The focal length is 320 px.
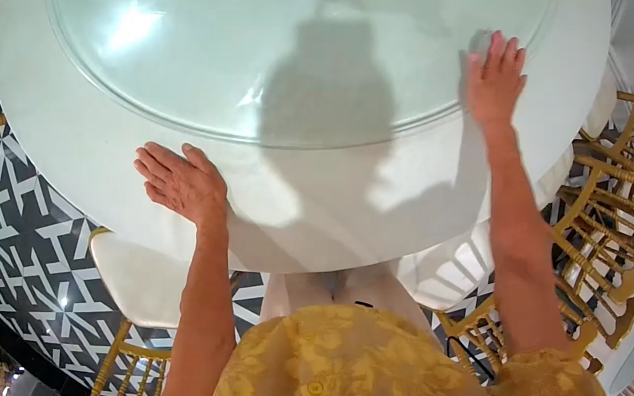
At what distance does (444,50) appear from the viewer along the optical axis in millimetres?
455

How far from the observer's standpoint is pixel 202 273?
387mm

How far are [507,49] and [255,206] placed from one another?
50.5 cm

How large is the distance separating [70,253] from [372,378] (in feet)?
5.638

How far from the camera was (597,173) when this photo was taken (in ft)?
2.530

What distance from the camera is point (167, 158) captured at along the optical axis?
0.462 metres

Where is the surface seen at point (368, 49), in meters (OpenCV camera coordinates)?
(0.077, -0.233, 0.445)

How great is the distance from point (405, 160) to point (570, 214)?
0.801m

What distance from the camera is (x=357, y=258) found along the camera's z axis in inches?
22.51

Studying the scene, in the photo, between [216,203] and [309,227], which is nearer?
[216,203]

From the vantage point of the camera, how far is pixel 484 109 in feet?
1.368

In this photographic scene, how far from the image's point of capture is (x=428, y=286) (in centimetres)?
94.7

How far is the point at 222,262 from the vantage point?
42.3 cm

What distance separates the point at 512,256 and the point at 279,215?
365 mm

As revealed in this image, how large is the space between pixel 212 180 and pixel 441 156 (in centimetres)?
38.1

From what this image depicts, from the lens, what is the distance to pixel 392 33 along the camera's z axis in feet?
1.446

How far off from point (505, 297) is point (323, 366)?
23.1 centimetres

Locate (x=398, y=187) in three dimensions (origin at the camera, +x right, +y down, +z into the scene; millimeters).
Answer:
(138, -18, 521)

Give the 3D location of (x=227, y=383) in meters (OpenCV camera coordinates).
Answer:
(-0.083, 0.166, 0.239)
